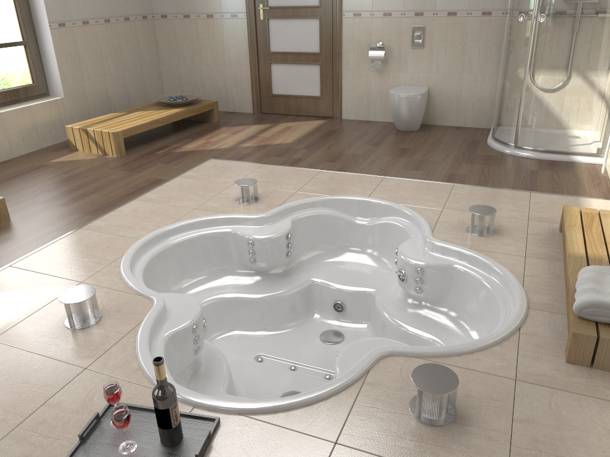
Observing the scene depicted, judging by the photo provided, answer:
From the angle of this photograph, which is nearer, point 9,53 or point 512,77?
point 512,77

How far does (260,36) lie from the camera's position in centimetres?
566

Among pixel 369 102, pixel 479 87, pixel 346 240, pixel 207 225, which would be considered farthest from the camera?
pixel 369 102

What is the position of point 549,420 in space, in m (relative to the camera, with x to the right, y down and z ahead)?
(0.78, 0.62, 1.70)

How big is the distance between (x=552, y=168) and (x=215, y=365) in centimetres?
290

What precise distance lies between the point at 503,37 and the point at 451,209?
91.7 inches

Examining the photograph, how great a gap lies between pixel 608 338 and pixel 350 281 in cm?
165

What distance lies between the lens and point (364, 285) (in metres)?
3.25

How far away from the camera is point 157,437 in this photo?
1663 mm

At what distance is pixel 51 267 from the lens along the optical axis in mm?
2743

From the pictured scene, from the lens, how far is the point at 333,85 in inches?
218

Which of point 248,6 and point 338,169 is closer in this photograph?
point 338,169

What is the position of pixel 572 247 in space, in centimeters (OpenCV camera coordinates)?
(126, 9, 249)

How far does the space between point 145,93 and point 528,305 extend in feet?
16.7

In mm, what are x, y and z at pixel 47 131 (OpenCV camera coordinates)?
(-2398, -903, 4929)

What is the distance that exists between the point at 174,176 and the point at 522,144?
2.78 meters

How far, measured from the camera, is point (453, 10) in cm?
483

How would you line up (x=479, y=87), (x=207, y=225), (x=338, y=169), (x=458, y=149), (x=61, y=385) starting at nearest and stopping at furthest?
(x=61, y=385) → (x=207, y=225) → (x=338, y=169) → (x=458, y=149) → (x=479, y=87)

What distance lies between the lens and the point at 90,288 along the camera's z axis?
2275 millimetres

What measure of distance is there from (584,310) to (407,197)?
1.69m

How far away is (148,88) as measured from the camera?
20.1 feet

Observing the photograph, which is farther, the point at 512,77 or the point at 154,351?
the point at 512,77

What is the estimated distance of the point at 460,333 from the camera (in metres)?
2.75
